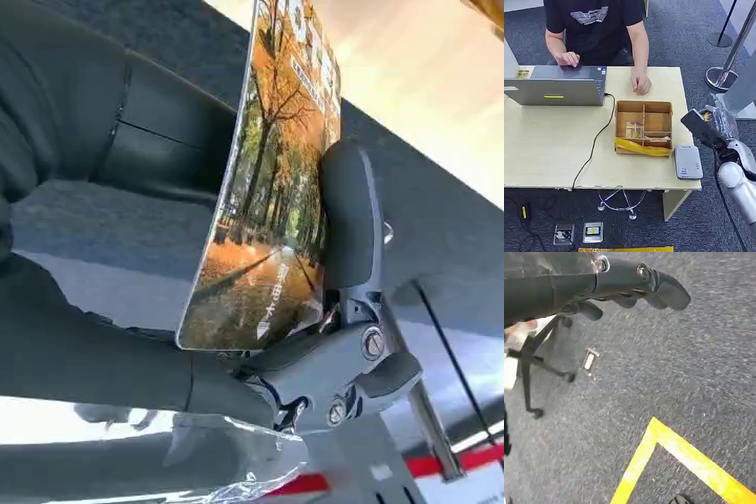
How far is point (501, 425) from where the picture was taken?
425 cm
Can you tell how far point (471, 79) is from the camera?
33 cm
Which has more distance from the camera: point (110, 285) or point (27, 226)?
Point (110, 285)
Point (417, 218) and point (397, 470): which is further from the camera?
Point (417, 218)
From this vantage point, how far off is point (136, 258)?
152 cm
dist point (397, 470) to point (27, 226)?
114 cm
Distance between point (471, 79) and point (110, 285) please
144 cm
